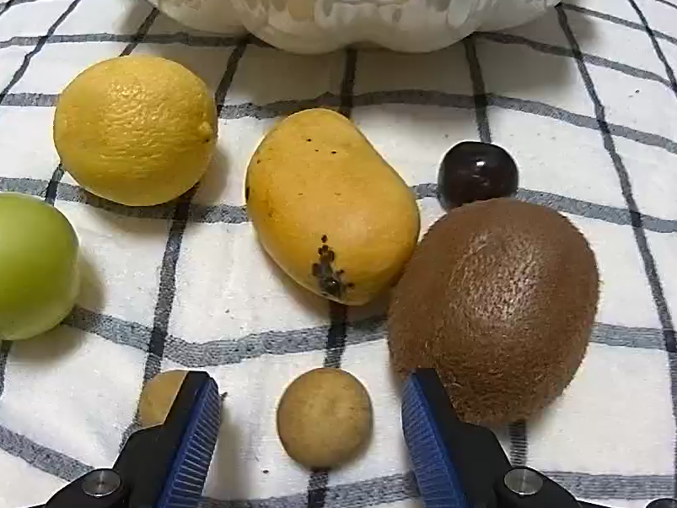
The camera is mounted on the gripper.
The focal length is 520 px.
**Going from the top of the image toward the bottom, which do you get to later: the green fruit located at (13, 254) or the lemon?**
the green fruit

**Which side of the green fruit located at (13, 254), left or right in the camera view, faces away from the brown kiwi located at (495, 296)?**
left

**If the lemon were shoved to the right across the picture, would it head toward the middle or the edge?**
the middle

**If this camera image were flipped horizontally once, which side of the lemon would the brown kiwi be on: left or right?**
left

**The arm sets a ruler down so it separates the yellow mango from the green fruit located at (13, 254). Which side of the ruler is the yellow mango on in the image, right or left?**
right

